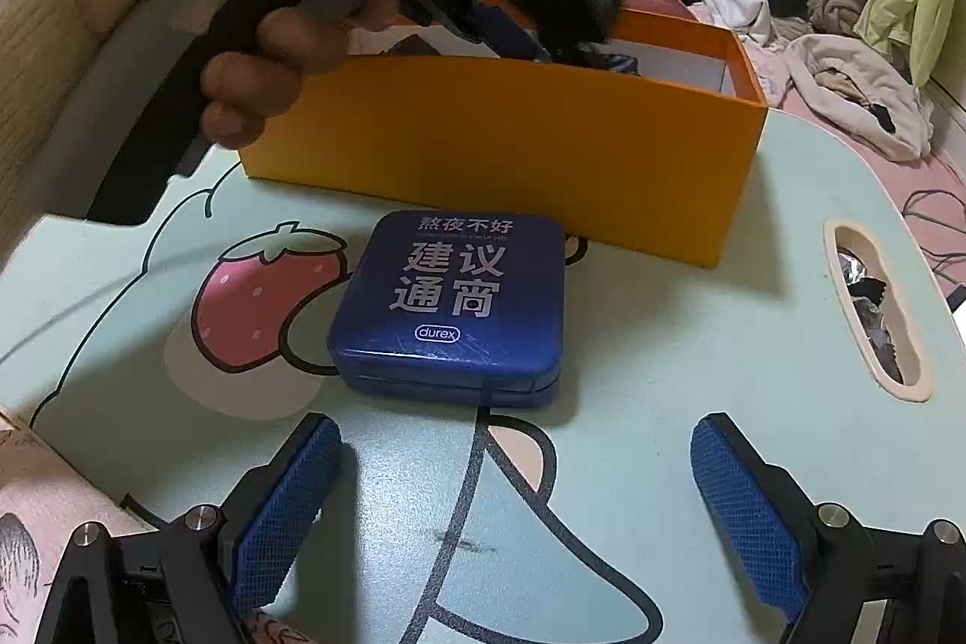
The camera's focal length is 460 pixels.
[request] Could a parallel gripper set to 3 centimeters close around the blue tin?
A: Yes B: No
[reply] B
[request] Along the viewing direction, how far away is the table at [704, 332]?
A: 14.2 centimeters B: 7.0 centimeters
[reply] A
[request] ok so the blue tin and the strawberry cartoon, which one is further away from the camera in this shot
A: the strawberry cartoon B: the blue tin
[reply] A
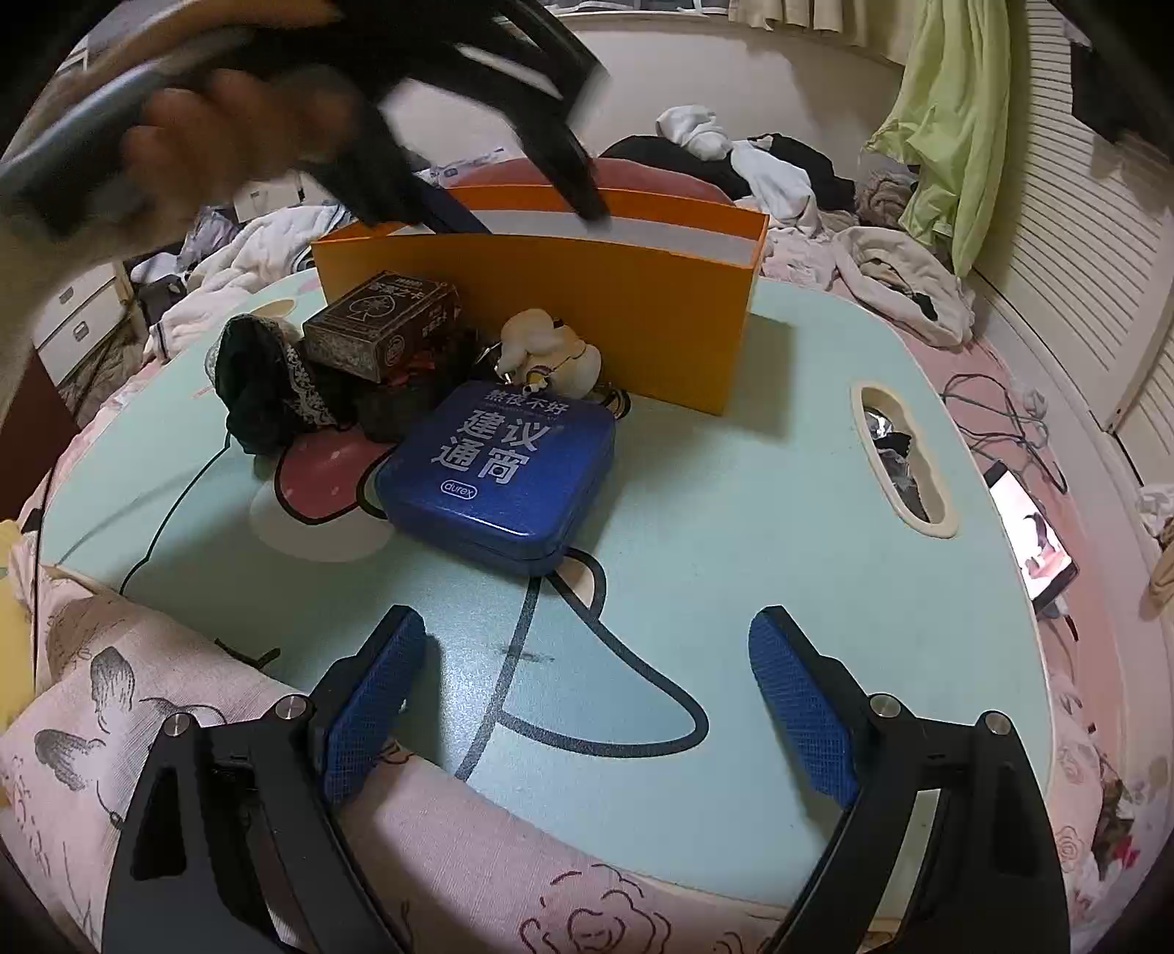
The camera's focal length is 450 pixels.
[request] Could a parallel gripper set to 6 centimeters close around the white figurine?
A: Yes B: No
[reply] A
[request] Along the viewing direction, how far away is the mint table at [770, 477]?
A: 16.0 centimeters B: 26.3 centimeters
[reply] A
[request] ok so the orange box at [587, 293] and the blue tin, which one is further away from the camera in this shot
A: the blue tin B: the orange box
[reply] B
